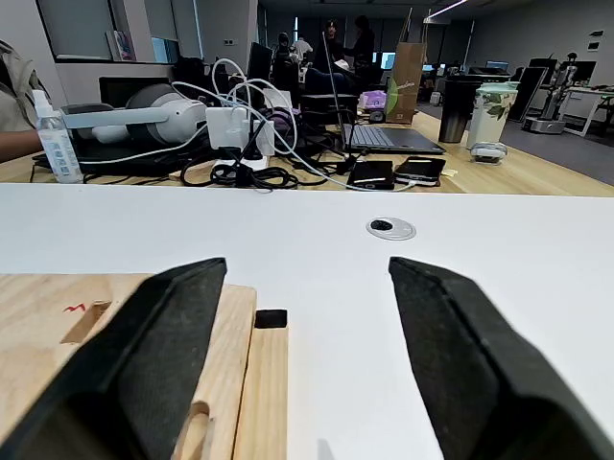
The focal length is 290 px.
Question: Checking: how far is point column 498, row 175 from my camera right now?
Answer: 22.3 inches or so.

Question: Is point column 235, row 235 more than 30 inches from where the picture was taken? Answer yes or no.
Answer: No.

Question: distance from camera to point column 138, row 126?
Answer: The camera is 22.6 inches from point column 138, row 126.

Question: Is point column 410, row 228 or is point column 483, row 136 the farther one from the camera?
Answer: Point column 483, row 136 is deeper.

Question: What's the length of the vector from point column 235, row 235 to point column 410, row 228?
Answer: Approximately 8.2 inches.

